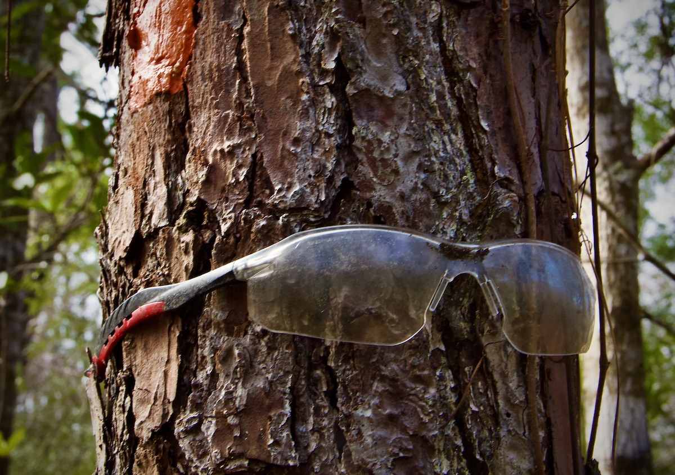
the glasses nose bridge grasp width = 24 mm.
longest side of the clear safety lens seen at (348, 285) = 73 mm.
grip width for the twig seen at (464, 393) = 2 mm.
the safety glasses longest dimension = 180 mm.
